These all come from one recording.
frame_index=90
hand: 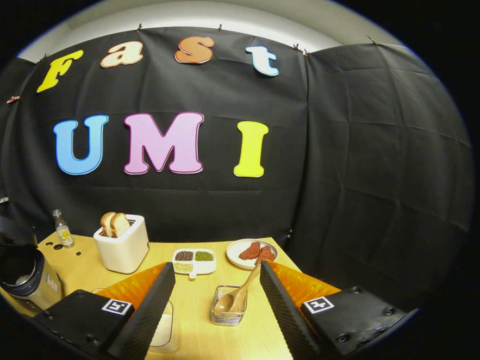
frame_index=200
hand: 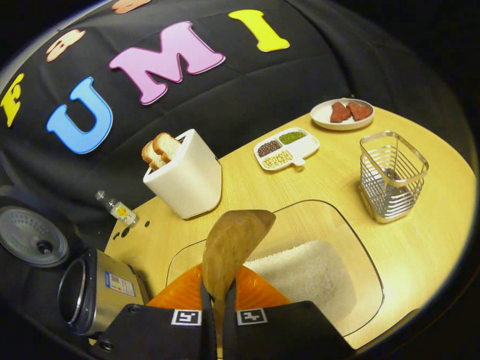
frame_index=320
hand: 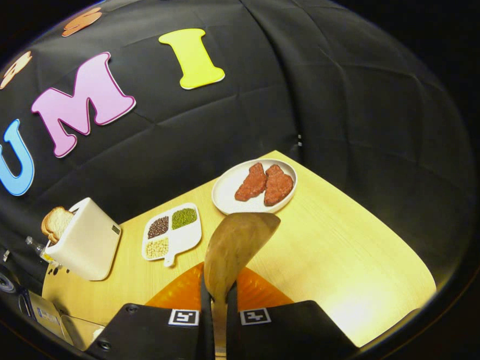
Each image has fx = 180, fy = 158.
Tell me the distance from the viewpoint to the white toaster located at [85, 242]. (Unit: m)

0.256

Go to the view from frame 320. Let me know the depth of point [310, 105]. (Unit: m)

0.617

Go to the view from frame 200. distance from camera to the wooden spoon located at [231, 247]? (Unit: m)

0.094

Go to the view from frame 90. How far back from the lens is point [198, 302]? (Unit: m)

0.351

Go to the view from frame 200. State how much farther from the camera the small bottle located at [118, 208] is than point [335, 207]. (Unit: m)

0.219

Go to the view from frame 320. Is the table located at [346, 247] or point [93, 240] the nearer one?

table located at [346, 247]

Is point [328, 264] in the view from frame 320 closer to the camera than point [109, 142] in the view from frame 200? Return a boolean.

True

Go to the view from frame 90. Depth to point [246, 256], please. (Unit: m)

0.598

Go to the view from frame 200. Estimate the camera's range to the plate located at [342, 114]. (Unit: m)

0.419

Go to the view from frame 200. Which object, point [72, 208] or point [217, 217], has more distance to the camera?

point [72, 208]

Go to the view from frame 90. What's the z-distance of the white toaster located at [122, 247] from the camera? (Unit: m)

0.386

